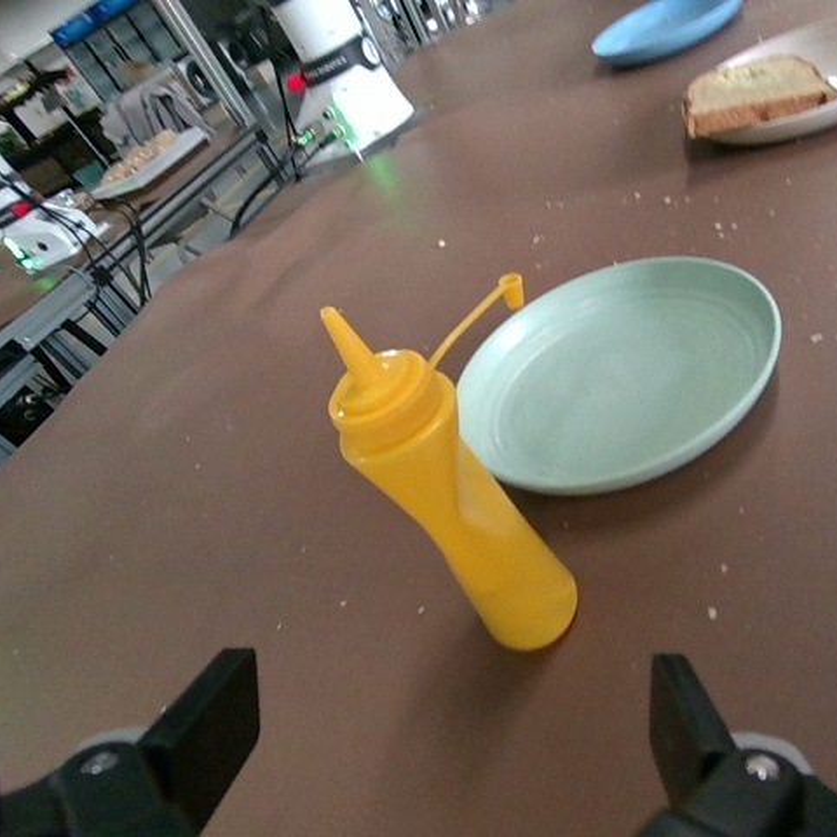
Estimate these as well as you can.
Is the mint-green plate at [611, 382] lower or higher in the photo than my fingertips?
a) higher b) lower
a) higher
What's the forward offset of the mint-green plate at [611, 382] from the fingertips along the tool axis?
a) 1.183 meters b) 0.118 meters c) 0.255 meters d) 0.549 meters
c) 0.255 meters
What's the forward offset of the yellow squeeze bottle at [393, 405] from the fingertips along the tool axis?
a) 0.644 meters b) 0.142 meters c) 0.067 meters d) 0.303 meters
c) 0.067 meters
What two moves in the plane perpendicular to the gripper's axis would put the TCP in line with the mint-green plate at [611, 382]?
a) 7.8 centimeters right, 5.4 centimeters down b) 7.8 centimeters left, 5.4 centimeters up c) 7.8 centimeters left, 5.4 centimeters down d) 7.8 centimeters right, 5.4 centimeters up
d) 7.8 centimeters right, 5.4 centimeters up
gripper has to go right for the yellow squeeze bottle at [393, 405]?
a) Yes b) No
b) No
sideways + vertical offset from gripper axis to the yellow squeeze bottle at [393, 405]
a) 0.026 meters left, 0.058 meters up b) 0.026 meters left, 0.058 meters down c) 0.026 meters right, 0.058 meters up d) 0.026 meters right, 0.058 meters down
a) 0.026 meters left, 0.058 meters up
